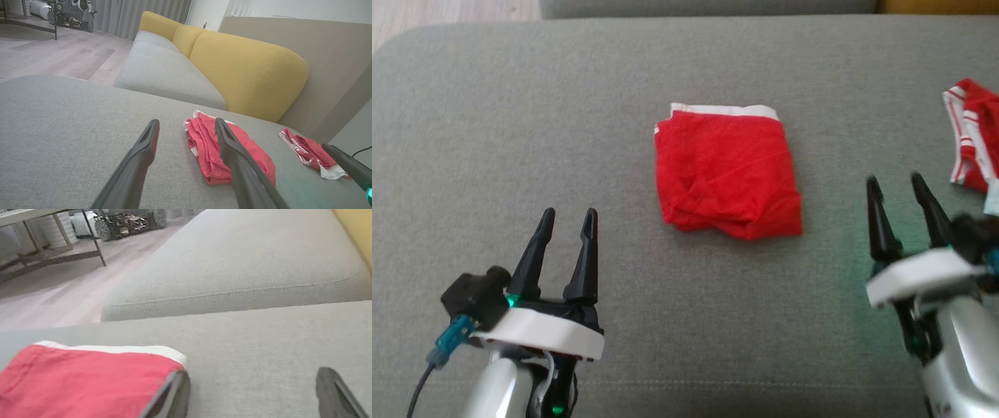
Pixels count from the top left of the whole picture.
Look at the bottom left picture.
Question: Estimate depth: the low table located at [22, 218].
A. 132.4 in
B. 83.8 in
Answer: B

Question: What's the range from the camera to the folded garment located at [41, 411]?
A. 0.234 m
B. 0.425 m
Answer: A

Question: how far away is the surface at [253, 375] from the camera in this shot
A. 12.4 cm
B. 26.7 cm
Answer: B

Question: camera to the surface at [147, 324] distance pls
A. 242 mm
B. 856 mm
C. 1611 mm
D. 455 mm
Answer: D

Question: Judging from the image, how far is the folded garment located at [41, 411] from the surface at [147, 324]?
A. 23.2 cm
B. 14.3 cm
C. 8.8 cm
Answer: A

